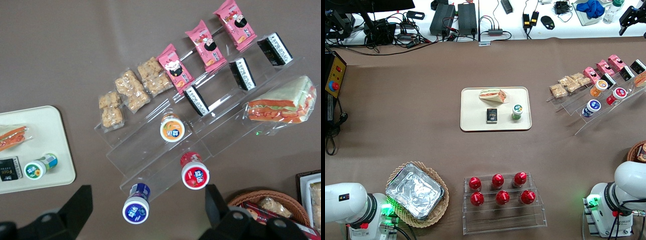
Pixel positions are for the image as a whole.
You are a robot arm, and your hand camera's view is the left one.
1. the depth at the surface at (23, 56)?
About 57.8 cm
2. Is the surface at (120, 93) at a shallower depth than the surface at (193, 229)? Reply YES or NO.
YES
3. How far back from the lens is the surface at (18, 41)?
About 57.1 cm
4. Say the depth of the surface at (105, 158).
About 63.0 cm
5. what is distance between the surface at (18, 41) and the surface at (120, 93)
About 34.2 cm
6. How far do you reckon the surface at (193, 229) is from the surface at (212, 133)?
About 34.7 cm
